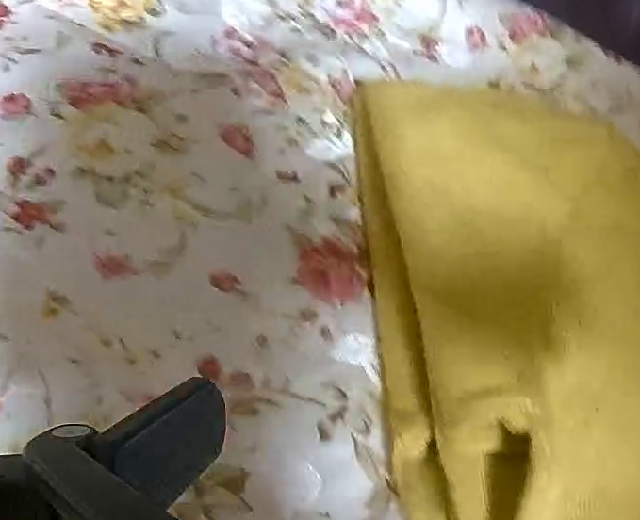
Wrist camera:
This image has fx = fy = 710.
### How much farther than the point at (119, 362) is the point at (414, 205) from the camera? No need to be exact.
6 cm

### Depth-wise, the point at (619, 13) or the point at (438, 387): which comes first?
the point at (438, 387)

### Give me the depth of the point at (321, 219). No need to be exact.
25 cm

